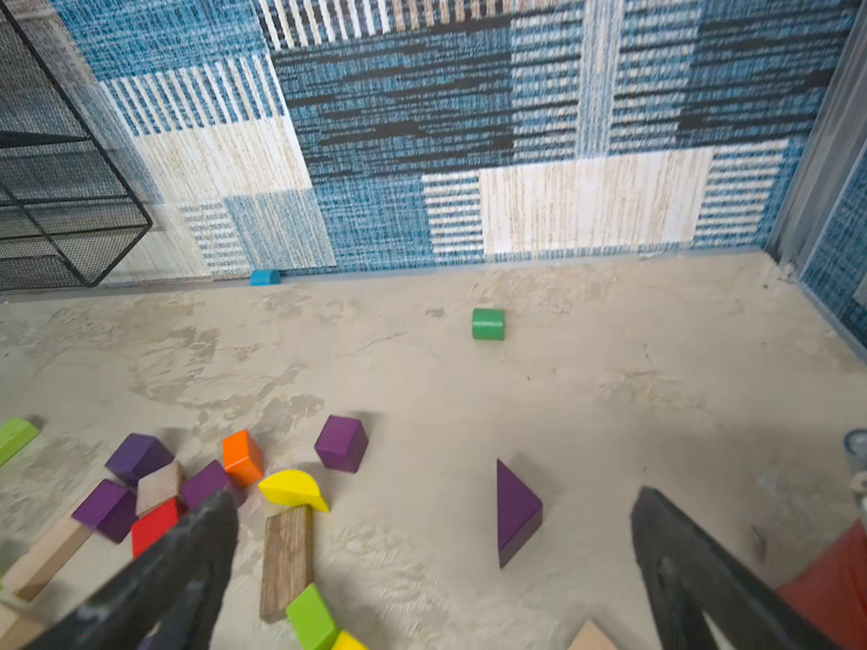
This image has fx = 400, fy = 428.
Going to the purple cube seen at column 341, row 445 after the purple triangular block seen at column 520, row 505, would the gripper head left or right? left
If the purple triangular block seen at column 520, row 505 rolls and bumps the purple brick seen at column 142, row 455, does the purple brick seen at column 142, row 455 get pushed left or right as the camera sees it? left
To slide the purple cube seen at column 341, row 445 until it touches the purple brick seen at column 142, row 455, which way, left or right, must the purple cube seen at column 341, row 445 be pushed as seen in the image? left
